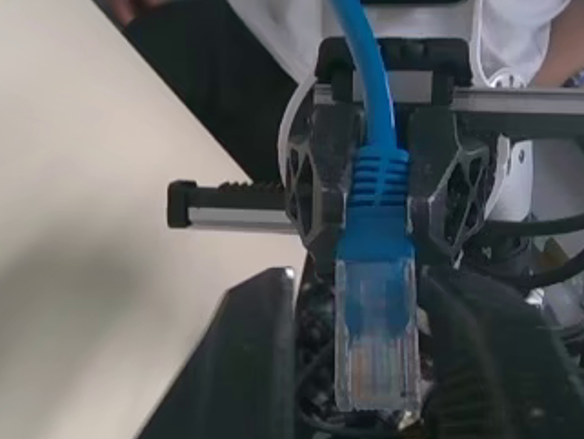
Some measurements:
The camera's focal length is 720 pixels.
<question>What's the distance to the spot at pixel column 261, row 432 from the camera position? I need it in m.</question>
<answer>0.065</answer>
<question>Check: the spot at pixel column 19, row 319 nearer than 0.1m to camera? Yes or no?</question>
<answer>no</answer>
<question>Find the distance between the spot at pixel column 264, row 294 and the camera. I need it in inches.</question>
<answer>3.3</answer>
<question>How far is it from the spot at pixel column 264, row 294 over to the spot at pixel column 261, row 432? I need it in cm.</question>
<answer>2.2</answer>
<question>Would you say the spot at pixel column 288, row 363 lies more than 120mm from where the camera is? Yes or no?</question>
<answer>no</answer>
